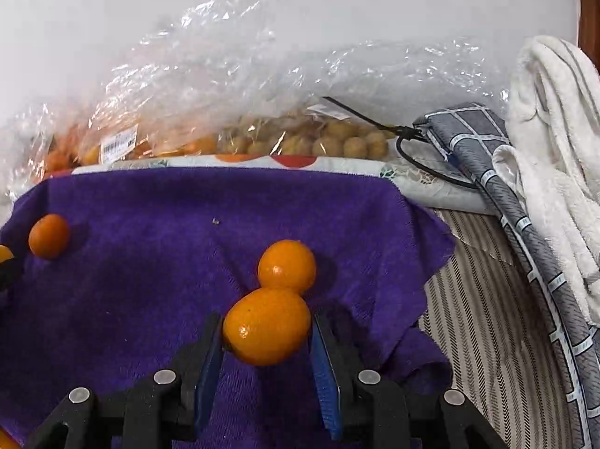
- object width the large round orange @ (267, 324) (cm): 3
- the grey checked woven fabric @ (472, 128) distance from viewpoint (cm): 18
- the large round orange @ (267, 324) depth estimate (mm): 101
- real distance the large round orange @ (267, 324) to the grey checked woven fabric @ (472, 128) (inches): 9
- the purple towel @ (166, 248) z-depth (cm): 19
